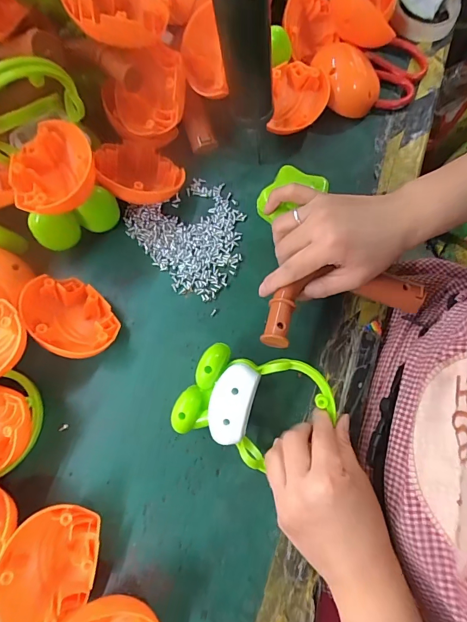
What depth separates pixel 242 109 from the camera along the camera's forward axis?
342mm

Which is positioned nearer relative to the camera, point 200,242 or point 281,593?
point 281,593

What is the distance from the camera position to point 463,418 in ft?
0.722

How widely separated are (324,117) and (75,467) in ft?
1.507

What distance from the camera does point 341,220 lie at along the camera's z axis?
0.930ft

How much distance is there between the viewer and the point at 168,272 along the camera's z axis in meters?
0.390

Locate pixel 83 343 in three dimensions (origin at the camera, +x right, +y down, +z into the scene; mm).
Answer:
(-145, 32, 365)

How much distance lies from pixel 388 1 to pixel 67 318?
0.551 m

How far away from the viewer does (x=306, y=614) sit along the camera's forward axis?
29.0 cm

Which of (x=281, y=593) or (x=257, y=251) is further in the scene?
(x=257, y=251)

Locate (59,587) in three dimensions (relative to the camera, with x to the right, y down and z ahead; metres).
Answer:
(-0.144, 0.231, 0.306)

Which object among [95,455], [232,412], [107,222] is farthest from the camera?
[107,222]

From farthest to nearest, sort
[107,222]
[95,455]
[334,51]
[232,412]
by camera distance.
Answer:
[334,51] → [107,222] → [95,455] → [232,412]

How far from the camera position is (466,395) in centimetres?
22.1

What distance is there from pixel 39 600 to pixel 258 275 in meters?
0.336

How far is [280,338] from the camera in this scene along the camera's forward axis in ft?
0.956

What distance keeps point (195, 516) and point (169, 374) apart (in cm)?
13.1

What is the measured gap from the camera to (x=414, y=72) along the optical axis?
1.475 ft

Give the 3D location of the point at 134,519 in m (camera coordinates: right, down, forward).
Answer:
(-0.088, 0.186, 0.326)

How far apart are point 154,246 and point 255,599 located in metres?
0.343

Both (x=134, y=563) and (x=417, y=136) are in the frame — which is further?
(x=417, y=136)

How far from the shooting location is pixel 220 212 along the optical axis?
0.406m

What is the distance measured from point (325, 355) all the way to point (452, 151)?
96.2cm
